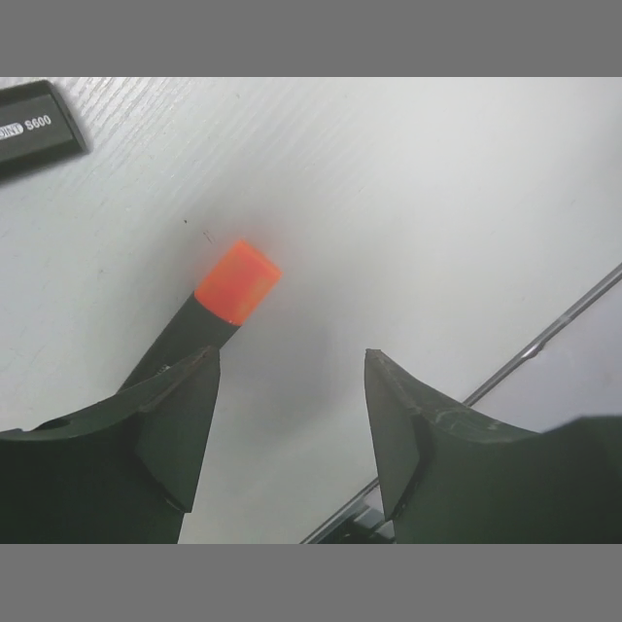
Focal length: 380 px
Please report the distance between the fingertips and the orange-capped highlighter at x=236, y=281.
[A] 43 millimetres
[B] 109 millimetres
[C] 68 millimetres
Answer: A
